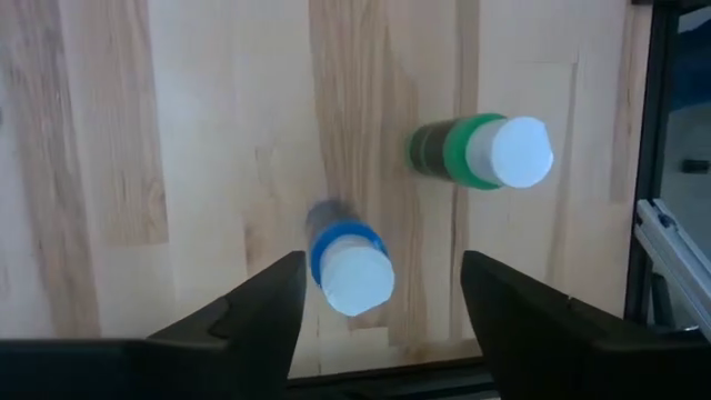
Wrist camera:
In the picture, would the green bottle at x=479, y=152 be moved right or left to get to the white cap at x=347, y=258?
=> left
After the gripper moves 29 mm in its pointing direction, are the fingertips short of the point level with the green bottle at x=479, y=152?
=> yes
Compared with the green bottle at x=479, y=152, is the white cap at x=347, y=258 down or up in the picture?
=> down
